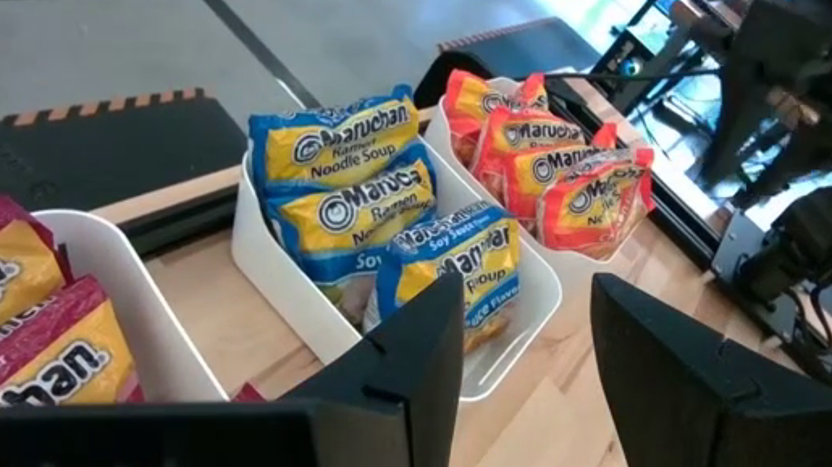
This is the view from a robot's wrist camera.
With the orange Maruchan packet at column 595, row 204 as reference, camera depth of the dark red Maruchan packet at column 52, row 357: closer.
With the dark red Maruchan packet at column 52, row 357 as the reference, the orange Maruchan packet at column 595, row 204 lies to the right in the picture.
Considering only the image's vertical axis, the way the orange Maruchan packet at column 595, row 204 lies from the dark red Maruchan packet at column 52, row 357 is up.
